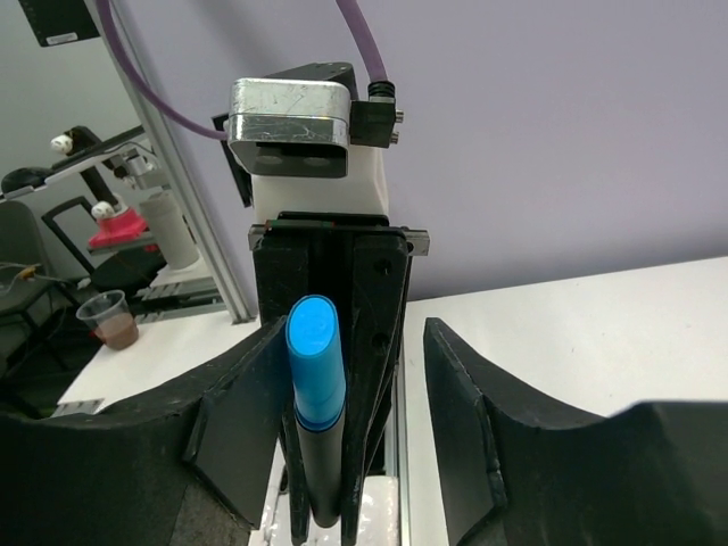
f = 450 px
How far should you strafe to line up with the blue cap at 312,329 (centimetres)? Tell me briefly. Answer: That's 1.2 centimetres to the left.
